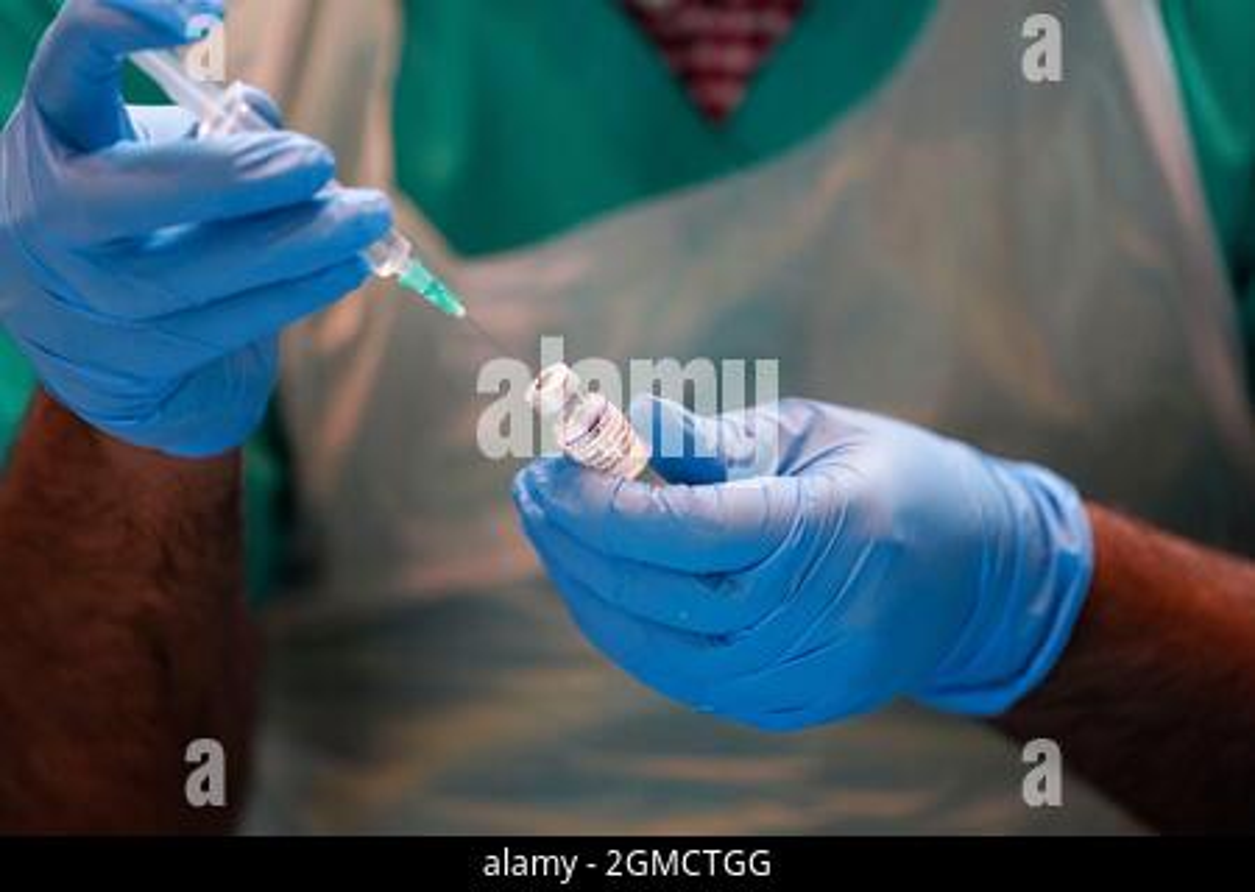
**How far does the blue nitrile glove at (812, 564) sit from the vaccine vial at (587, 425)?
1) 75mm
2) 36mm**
1) 75mm

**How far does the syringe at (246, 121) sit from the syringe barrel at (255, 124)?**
3mm.

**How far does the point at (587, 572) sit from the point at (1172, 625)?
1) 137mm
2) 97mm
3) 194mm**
3) 194mm

